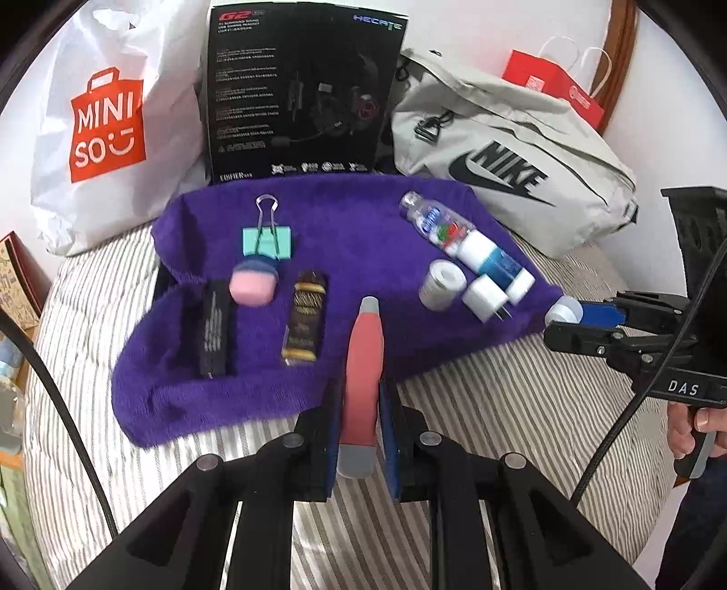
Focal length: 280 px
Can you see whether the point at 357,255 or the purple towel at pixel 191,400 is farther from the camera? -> point at 357,255
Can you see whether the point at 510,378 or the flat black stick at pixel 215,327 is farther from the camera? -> point at 510,378
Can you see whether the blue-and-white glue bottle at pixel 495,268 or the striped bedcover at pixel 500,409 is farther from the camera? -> blue-and-white glue bottle
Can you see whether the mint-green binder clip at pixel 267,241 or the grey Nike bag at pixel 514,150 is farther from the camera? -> grey Nike bag
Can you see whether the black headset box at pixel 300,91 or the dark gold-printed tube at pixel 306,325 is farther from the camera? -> black headset box
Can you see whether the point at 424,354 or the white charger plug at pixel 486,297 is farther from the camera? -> white charger plug at pixel 486,297
